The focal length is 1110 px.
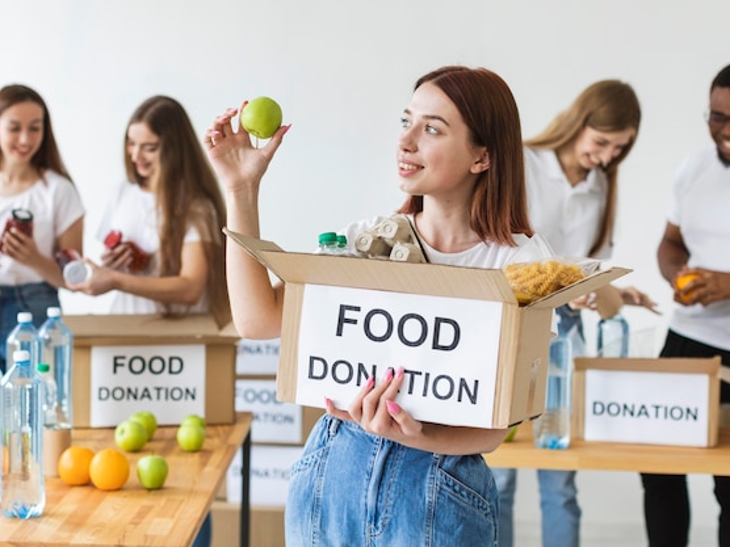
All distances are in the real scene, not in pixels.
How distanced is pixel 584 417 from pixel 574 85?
6.79 feet

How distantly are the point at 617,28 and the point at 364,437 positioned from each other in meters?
3.17

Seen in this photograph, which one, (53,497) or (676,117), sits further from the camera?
(676,117)

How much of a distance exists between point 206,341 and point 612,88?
1.47m

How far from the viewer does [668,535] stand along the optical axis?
10.2 ft

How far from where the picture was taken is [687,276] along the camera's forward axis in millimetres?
2894

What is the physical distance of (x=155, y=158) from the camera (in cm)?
319

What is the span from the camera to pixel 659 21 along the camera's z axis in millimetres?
4294

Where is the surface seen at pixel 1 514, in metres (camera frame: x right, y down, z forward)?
(-0.61, 0.40, 1.85)

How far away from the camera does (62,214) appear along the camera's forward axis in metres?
3.34

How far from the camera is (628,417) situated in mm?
2516

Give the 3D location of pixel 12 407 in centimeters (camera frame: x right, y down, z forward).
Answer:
(-60, 23, 188)

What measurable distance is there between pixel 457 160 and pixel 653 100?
9.70 ft

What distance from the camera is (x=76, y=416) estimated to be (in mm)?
2519

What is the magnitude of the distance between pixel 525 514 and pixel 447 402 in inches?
124

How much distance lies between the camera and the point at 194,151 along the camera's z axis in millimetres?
3187

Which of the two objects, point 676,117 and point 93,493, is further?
point 676,117

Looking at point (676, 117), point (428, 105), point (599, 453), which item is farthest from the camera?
point (676, 117)

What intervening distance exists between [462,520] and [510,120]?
22.2 inches

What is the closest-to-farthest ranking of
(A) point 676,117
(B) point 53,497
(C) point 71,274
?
1. (B) point 53,497
2. (C) point 71,274
3. (A) point 676,117

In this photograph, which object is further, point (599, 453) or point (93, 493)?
point (599, 453)

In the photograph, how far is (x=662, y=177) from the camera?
14.2ft

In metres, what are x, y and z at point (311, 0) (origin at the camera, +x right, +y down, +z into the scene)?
(-0.21, -1.08, 4.38)
